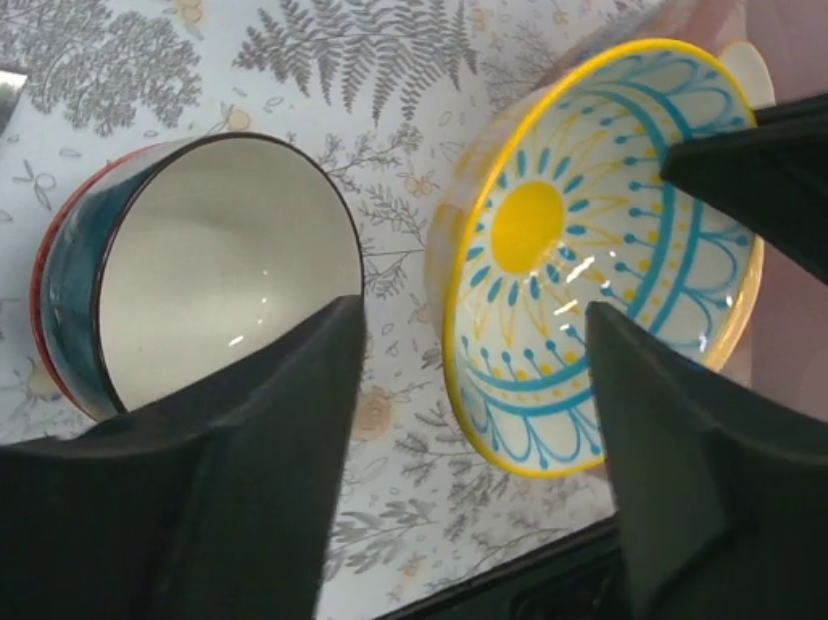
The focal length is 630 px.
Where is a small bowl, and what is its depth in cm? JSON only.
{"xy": [195, 248], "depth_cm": 27.7}
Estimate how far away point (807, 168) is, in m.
0.18
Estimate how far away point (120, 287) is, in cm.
25.8
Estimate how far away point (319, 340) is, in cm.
11.1
